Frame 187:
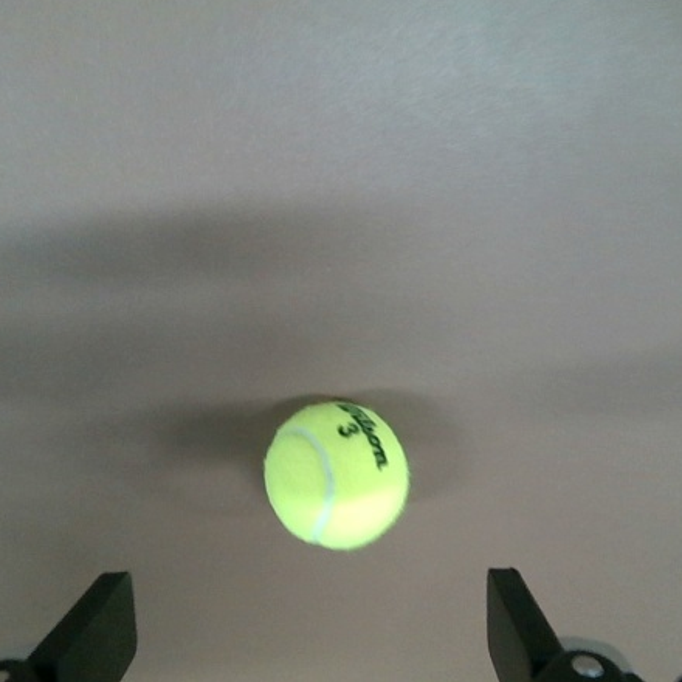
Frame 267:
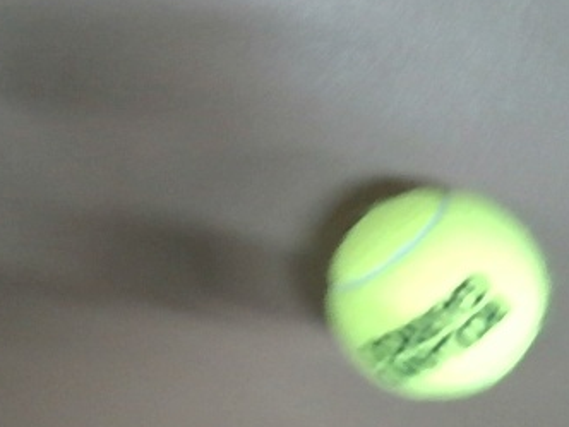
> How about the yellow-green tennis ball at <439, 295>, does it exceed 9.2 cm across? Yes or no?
no
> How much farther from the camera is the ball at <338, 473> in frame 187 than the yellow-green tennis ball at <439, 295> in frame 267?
6.6 cm
